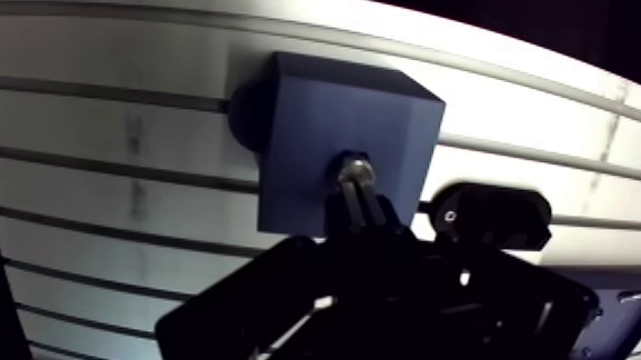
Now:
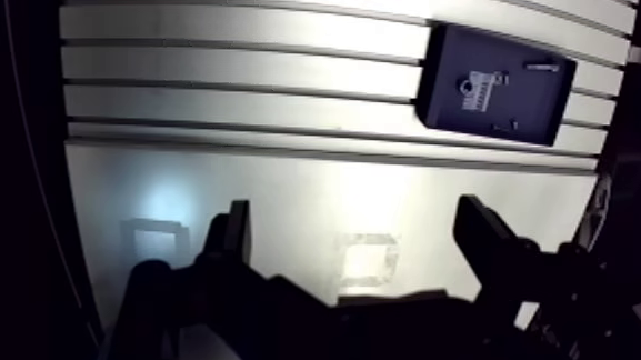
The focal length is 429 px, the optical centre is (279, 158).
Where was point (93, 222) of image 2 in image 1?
out of view
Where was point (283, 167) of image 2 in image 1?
out of view
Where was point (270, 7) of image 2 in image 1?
hidden
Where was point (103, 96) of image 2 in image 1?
[72, 332]
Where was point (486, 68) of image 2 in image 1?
hidden
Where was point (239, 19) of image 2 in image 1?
hidden
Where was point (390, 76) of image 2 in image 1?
hidden
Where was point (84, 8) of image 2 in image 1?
[29, 226]
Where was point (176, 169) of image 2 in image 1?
out of view
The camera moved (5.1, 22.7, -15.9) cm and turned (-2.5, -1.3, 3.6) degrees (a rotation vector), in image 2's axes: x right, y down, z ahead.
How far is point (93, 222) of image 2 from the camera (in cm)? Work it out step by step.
Same point in image 1: out of view, so can't triangulate
Depth ≈ 55.2 cm
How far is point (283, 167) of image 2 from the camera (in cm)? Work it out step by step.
Same point in image 1: out of view, so can't triangulate
Depth ≈ 52.8 cm
